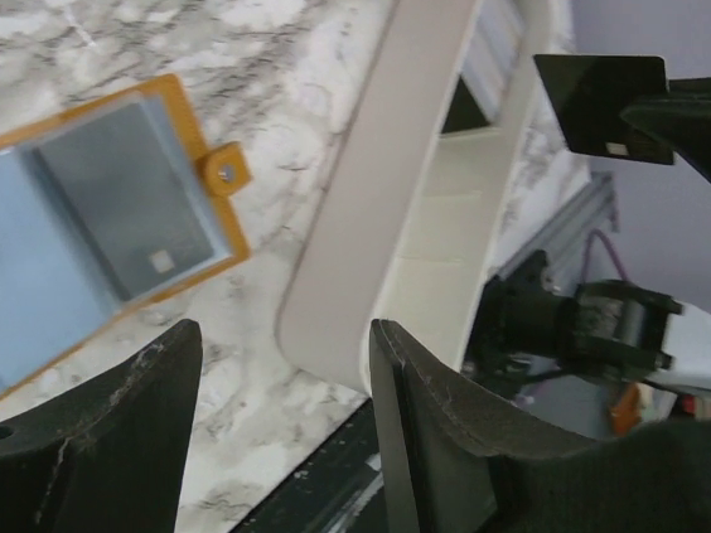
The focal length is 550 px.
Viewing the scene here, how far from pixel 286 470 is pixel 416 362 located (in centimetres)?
29.9

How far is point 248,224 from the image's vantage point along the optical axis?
334mm

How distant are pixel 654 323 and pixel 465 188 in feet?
0.654

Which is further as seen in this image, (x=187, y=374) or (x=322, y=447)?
(x=322, y=447)

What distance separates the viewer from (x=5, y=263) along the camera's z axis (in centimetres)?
23.1

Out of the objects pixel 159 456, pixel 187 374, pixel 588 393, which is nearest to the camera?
pixel 159 456

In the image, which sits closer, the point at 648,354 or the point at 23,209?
the point at 23,209

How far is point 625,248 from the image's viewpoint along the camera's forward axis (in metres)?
0.791

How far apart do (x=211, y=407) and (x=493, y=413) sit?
0.272 m

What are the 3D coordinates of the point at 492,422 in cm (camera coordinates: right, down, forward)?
(2.0, 2.3, 8.0)

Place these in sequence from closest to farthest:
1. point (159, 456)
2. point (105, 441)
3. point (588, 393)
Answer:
point (105, 441) → point (159, 456) → point (588, 393)

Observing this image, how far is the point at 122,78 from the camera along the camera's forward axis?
267mm

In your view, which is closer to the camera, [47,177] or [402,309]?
[47,177]

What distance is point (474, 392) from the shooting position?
0.311 feet

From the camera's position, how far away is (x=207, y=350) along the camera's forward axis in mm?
320

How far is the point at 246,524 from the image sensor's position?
13.92 inches

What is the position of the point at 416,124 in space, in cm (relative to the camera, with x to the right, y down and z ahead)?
(3.8, -8.9, 34.4)

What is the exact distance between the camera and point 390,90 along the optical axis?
37.7 centimetres

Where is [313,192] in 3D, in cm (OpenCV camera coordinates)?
(-2.9, -5.1, 37.1)

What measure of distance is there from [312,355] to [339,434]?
10.5 centimetres

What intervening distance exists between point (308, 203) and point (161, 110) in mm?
136

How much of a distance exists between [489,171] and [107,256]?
11.02 inches

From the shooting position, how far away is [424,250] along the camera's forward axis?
42.1 cm
